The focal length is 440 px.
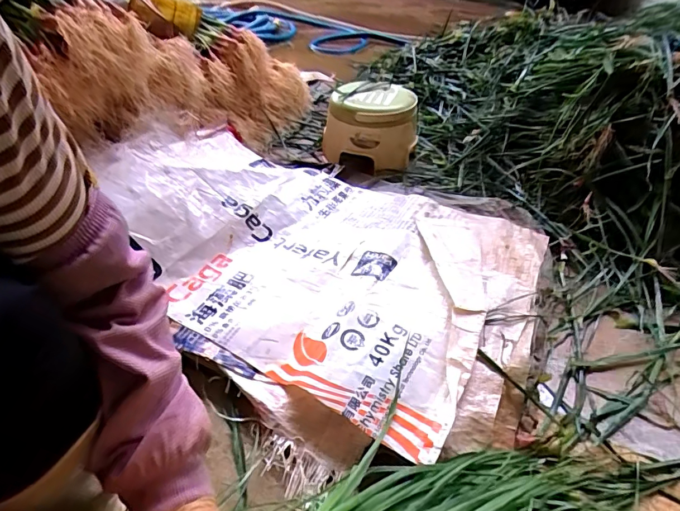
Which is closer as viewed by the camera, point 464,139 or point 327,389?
point 327,389

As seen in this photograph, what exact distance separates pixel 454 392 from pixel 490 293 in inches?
9.27

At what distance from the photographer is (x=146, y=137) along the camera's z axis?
1018 millimetres

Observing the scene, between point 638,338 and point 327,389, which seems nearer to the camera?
point 327,389

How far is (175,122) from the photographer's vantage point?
3.579ft

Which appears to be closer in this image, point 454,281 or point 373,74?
point 454,281

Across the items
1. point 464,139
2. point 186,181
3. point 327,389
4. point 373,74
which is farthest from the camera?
point 373,74

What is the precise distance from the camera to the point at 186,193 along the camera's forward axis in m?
0.93

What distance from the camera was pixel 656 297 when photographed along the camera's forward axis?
0.89 meters

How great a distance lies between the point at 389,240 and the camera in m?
0.88

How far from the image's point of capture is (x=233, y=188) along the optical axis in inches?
38.58

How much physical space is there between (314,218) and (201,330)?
1.231ft

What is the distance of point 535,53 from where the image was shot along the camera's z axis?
4.691ft

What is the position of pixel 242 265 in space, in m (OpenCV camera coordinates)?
(-0.194, 0.019, 0.870)

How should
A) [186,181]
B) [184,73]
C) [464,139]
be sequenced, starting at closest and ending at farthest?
[186,181], [184,73], [464,139]

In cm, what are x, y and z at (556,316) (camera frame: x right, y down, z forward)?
(41.5, 11.7, 83.8)

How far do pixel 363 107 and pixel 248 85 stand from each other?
41.7cm

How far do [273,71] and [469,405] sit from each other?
1.23m

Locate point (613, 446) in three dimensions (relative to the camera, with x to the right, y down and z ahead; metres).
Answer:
(0.403, 0.281, 0.642)

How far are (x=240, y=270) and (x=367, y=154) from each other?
53.6 centimetres

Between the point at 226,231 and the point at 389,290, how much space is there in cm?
37.6

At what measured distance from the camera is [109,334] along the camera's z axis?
31.9 cm

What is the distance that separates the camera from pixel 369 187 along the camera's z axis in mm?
1123
